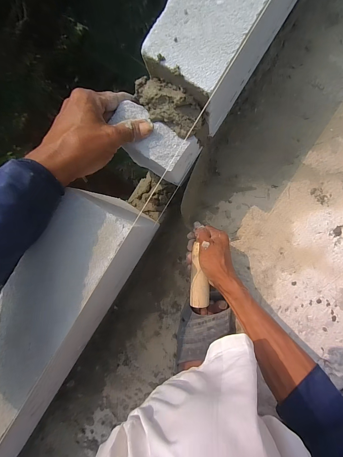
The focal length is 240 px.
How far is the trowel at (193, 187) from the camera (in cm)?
45.2
